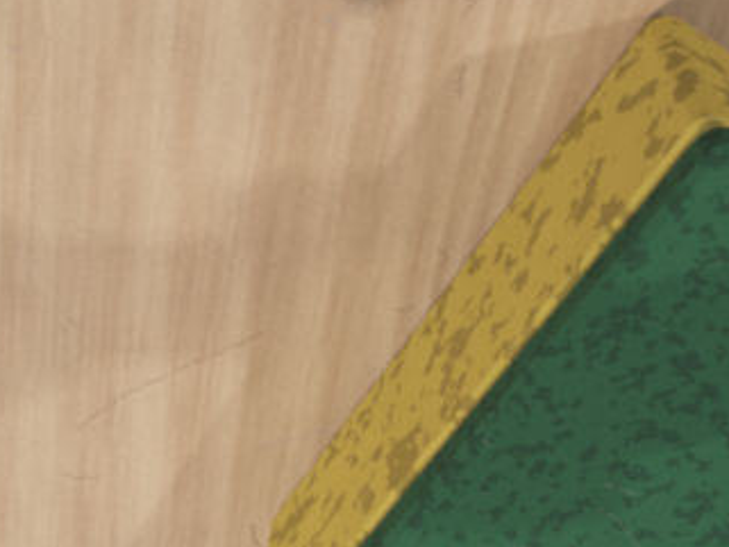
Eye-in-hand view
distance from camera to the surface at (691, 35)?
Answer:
Estimated at 141 millimetres.
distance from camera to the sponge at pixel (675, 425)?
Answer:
Estimated at 131 millimetres.
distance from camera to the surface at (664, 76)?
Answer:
Estimated at 132 millimetres.
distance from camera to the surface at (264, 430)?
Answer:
Estimated at 185 millimetres.
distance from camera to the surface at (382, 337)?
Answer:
Estimated at 175 millimetres.
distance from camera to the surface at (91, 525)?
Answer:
Estimated at 197 millimetres.
